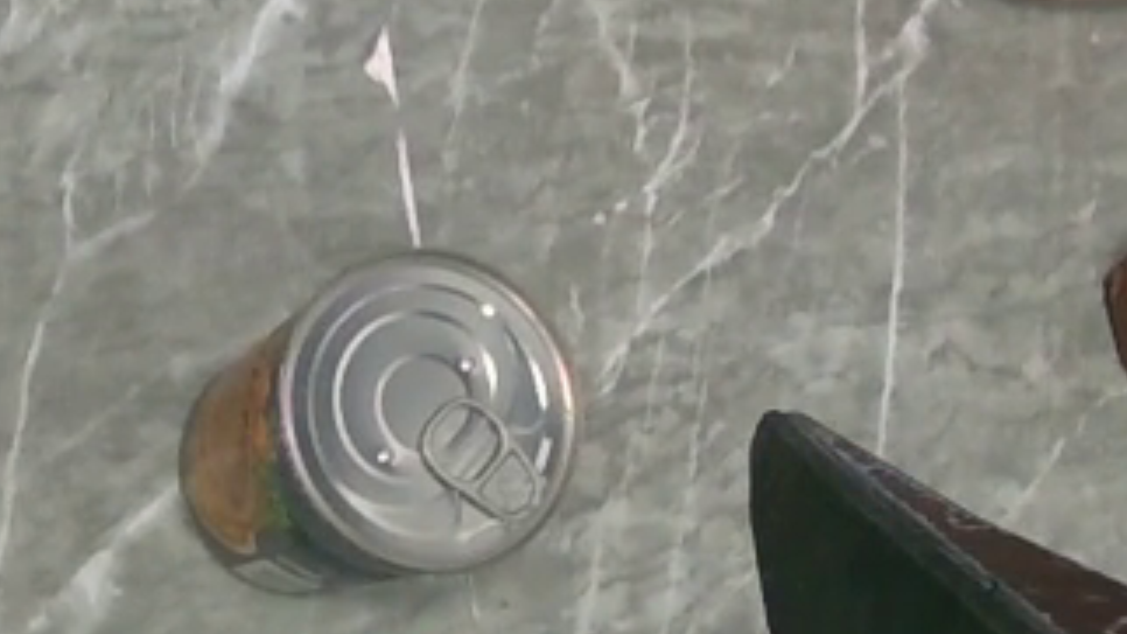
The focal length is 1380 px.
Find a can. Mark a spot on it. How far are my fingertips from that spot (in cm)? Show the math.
Where the fingertips would meet: at (360, 438), depth ≈ 14.9 cm
Can: at (393, 418), depth ≈ 30.8 cm
Ahead = object depth − fingertip depth = 30.8 − 14.9 = 15.9 cm
Right of the fingertips ≈ 0.1 cm
Down from the fingertips ≈ 1.4 cm
Distance = √(ahead² + right² + down²) = √(15.9² + 0.1² + 1.4²) = 16.0 cm
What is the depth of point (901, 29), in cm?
54.8
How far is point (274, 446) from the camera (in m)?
0.30
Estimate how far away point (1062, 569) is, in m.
0.10
